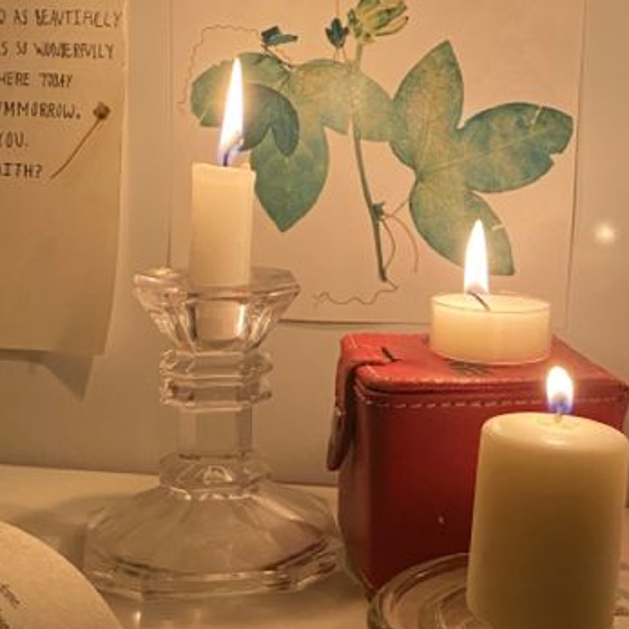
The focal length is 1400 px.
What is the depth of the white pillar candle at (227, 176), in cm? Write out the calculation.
Edge pixels: (236, 59), (234, 292)
True span: about 10.6 cm
Span in the image = sqrt((236 - 234)^2 + (292 - 59)^2) = 233 px
Depth = focal length * true span / span in the image = 1400 * 10.6 / 233 = 63.7 cm
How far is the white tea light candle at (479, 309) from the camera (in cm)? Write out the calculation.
Edge pixels: (480, 221), (480, 366)
True span: about 6.6 cm
Span in the image = 366 - 221 = 145 px
Depth = focal length * true span / span in the image = 1400 * 6.6 / 145 = 63.7 cm
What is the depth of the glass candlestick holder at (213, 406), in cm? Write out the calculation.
Edge pixels: (175, 270), (175, 601)
True span: about 15.6 cm
Span in the image = 601 - 270 = 331 px
Depth = focal length * true span / span in the image = 1400 * 15.6 / 331 = 66.0 cm
